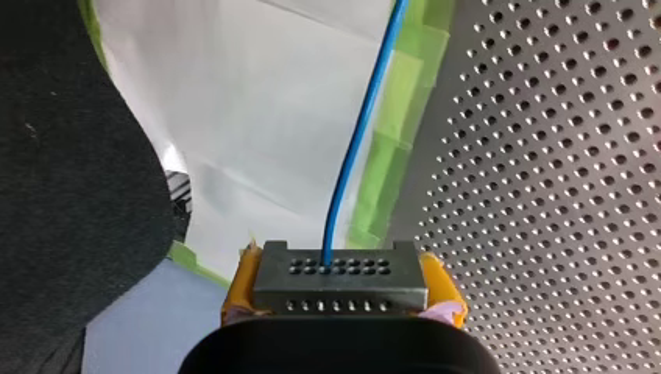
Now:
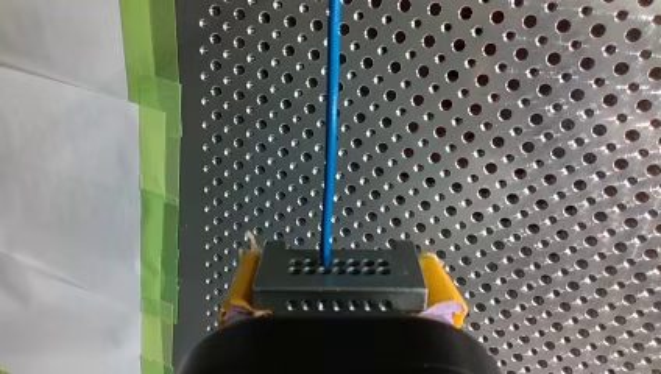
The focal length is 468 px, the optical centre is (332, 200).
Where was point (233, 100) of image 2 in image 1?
[505, 54]
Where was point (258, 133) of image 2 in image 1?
[525, 90]
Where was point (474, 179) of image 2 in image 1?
out of view
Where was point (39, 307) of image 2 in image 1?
[242, 218]
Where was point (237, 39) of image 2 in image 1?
out of view
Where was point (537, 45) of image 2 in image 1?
out of view
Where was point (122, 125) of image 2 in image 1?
[370, 68]
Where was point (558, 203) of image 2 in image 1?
out of view
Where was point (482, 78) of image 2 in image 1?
out of view
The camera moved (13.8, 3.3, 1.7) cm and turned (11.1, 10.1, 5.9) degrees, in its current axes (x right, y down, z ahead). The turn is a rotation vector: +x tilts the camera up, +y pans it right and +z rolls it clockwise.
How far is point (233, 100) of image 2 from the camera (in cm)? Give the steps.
In image 1: (505, 54)
Lens distortion: small
With the camera's turn undone = (505, 54) rotated by (-11.1, -10.1, -5.9) degrees = (401, 142)
Parallax in x = 401 - 233 = 168 px
Pixels from centre = 401 - 332 = 69 px
Depth = (focal length * move right - pixels from centre * move ahead) / parallax = (468 * 13.8 - 69 * 1.7) / 168 = (6458.4 - 117.3) / 168 = 6341.1 / 168 = 37.7 cm
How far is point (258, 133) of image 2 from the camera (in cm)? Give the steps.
In image 1: (525, 90)
Lens distortion: small
With the camera's turn undone = (525, 90) rotated by (-11.1, -10.1, -5.9) degrees = (423, 172)
Parallax in x = 423 - 258 = 165 px
Pixels from centre = 423 - 332 = 91 px
Depth = (focal length * move right - pixels from centre * move ahead) / parallax = (468 * 13.8 - 91 * 1.7) / 165 = (6458.4 - 154.7) / 165 = 6303.7 / 165 = 38.2 cm
